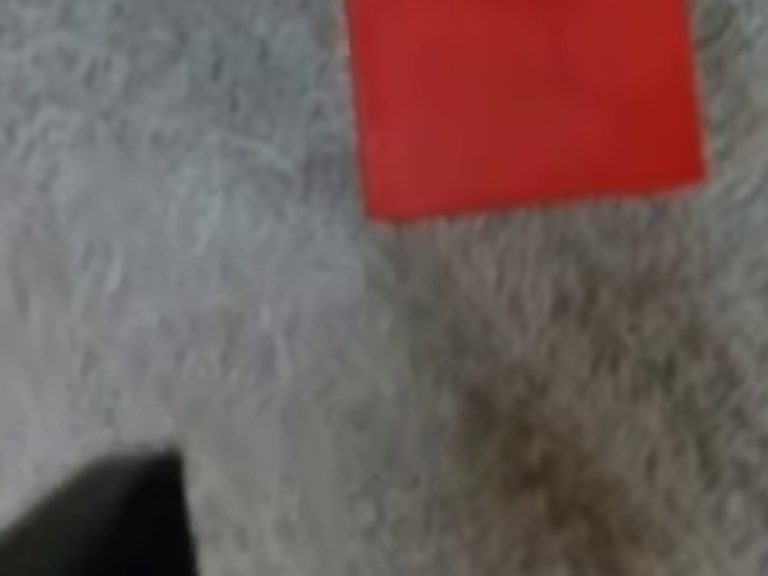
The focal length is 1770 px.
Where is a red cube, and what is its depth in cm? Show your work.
Position in the image: (519, 42)
Edge pixels: (351, 54), (690, 22)
Apparent span = √((690 − 351)² + (54 − 22)²) = 341 px
Physical span ≈ 3.7 cm
Distance = focal length × physical span / apparent span = 1770 × 3.7 / 341 = 19.2 cm
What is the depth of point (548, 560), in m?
0.22
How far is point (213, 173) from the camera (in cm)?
21.9
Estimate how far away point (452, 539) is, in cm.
21.6
